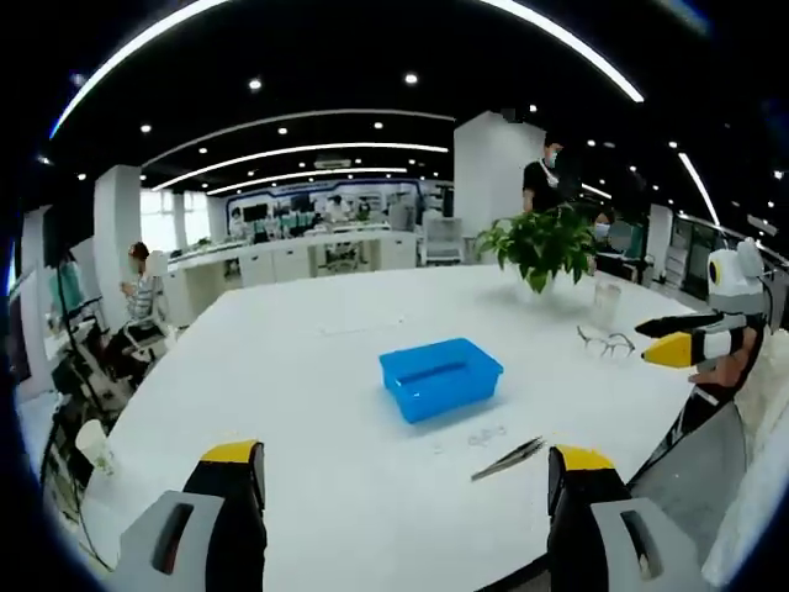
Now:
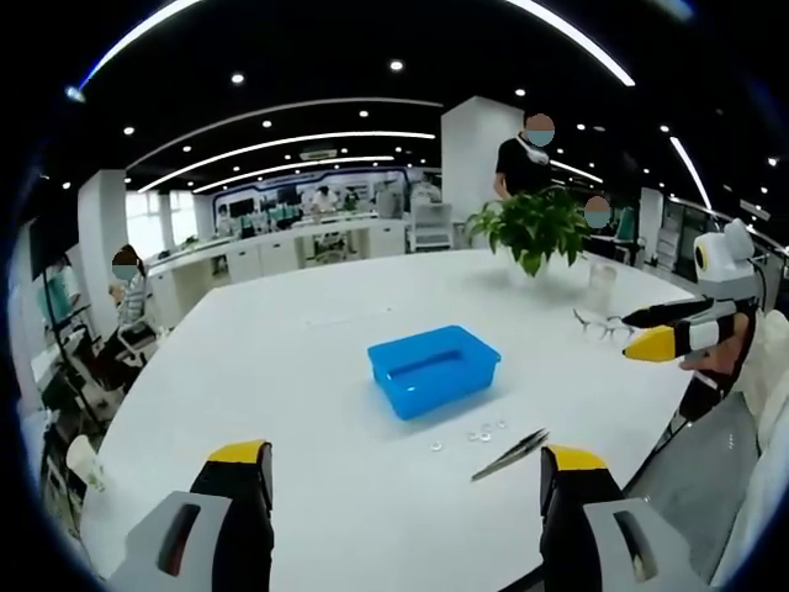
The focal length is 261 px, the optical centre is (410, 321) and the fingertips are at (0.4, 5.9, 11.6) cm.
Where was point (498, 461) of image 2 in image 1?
[497, 463]
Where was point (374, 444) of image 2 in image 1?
[378, 446]
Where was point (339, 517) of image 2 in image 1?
[342, 509]
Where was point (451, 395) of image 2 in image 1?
[456, 402]
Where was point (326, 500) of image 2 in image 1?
[329, 493]
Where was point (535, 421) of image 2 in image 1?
[533, 428]
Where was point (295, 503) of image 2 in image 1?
[297, 496]
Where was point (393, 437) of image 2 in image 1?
[399, 439]
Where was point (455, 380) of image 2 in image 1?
[460, 389]
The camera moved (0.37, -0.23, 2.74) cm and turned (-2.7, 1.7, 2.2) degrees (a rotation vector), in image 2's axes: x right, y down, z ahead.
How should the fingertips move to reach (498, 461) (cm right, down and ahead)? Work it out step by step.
Same point in image 1: (497, 463)
Lens distortion: too large to triangulate
Depth ≈ 26.1 cm
Right of the camera ≈ 10.3 cm
Down from the camera ≈ 16.3 cm
From the fingertips = (right, down, depth) - fingertips = (10.3, 16.3, 26.1) - (0.4, 5.9, 11.6) = (9.9, 10.4, 14.5) cm
Is that point where the fingertips would close? no
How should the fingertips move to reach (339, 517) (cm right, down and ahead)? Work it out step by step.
Same point in image 1: (342, 509)
Lens distortion: too large to triangulate
Depth ≈ 20.2 cm
Right of the camera ≈ -7.2 cm
Down from the camera ≈ 19.8 cm
From the fingertips = (right, down, depth) - fingertips = (-7.2, 19.8, 20.2) - (0.4, 5.9, 11.6) = (-7.6, 13.9, 8.6) cm
Is that point where the fingertips would close? no
